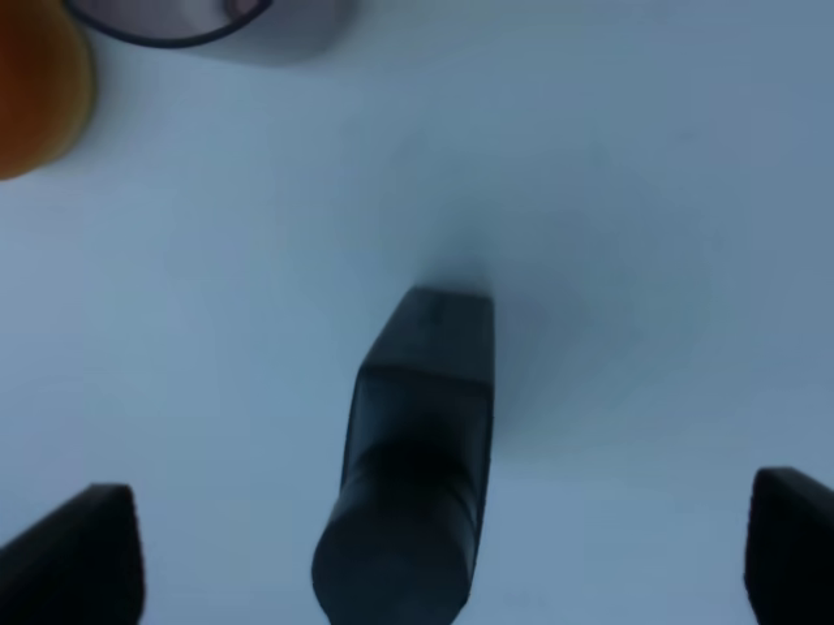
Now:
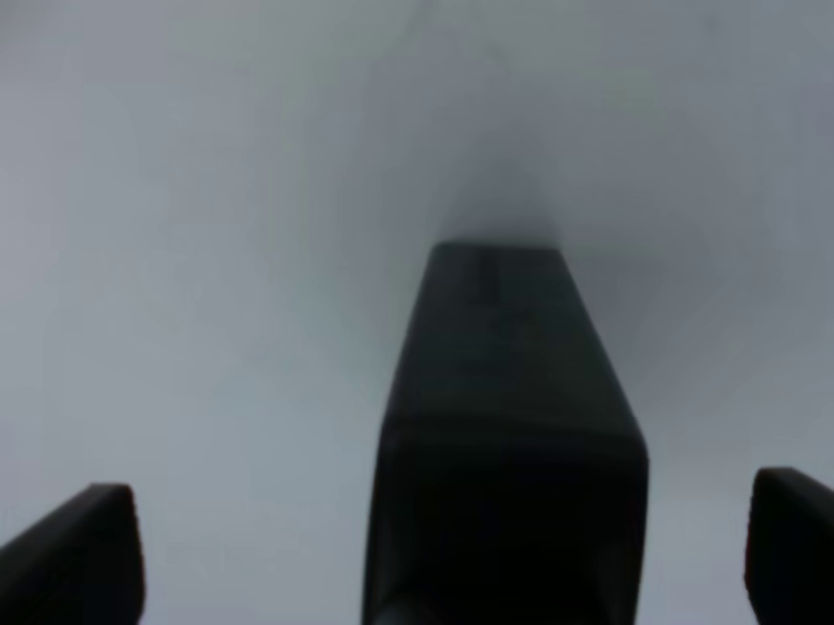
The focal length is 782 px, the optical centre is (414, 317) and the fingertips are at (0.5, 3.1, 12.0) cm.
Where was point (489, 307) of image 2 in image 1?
[427, 324]
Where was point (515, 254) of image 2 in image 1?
[460, 298]
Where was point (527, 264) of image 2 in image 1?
[464, 304]
